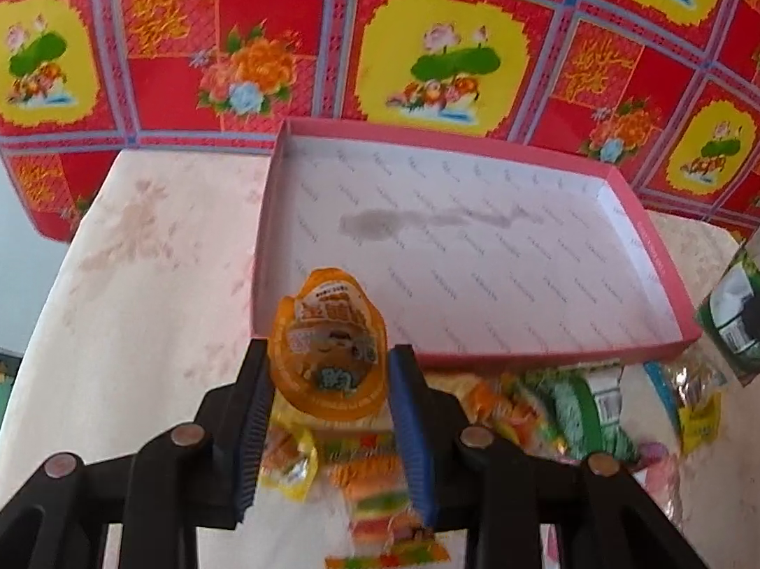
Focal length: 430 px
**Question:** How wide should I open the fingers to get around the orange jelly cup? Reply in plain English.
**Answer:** The orange jelly cup is roughly 3.3 cm across.

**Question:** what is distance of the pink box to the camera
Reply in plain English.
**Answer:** The estimated depth of the pink box from the camera is 25.2 cm.

